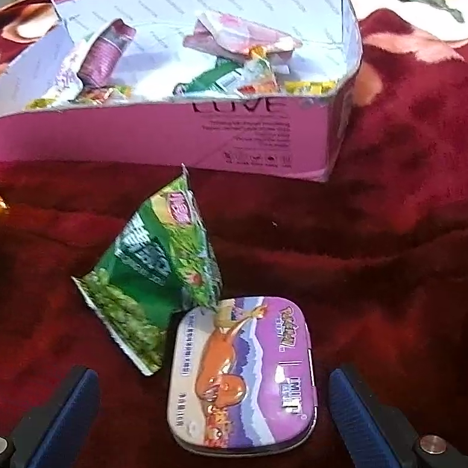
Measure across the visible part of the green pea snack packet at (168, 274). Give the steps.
True span ≈ 4.1 cm
Opposite edges: (122, 231), (202, 306)
Span in the image = sqrt((202 - 122)^2 + (306 - 231)^2) = 110 px
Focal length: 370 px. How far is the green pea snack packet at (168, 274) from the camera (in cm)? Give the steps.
Distance = focal length * true span / span in the image = 370 * 4.1 / 110 = 13.8 cm
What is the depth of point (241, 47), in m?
0.188
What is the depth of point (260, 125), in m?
0.162
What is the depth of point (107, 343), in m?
0.147
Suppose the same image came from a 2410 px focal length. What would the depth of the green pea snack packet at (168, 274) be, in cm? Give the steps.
Distance = focal length * true span / span in the image = 2410 * 4.1 / 110 = 89.8 cm
